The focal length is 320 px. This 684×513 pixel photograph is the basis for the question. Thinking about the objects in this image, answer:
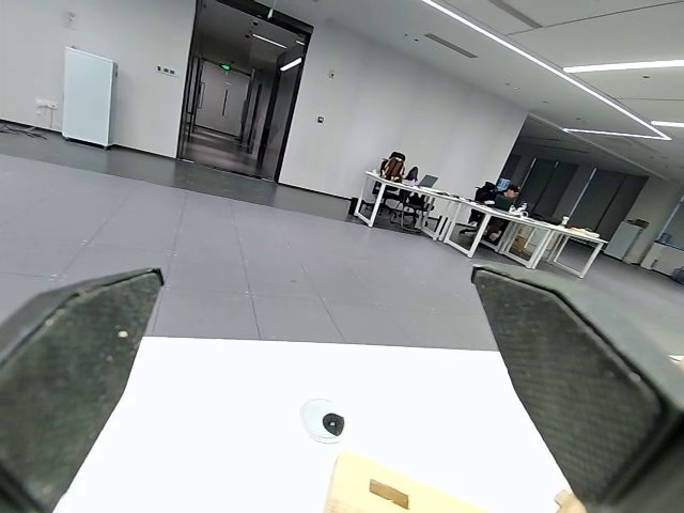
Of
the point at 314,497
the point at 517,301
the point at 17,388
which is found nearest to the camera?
the point at 17,388

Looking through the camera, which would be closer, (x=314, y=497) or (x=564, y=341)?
(x=564, y=341)

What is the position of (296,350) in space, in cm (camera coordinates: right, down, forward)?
(-6.1, 12.3, 48.3)

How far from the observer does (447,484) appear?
33.9 cm

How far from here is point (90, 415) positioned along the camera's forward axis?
2.58 inches

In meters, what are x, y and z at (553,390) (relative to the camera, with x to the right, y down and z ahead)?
(0.043, 0.025, 0.065)

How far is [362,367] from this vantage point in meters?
0.49

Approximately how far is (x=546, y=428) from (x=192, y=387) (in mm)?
374

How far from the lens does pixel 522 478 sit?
0.38 metres

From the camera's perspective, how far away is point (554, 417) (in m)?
0.07

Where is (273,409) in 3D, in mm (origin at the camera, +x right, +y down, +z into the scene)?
(-72, 161, 365)

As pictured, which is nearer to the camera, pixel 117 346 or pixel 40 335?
pixel 40 335

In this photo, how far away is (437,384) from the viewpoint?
0.50 meters

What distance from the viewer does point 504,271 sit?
0.266 feet

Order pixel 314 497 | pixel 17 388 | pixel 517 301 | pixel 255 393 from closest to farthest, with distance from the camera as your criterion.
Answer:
pixel 17 388 < pixel 517 301 < pixel 314 497 < pixel 255 393

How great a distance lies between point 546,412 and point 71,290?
0.327 feet

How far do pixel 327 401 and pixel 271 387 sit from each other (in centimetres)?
7.1

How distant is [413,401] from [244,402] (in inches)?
9.00

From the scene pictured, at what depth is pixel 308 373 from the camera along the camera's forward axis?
1.442 feet

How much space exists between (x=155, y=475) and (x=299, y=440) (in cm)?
13.2

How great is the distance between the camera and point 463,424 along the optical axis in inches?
17.01

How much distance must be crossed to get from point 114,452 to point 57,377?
29.3 cm

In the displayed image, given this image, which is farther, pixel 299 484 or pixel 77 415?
pixel 299 484
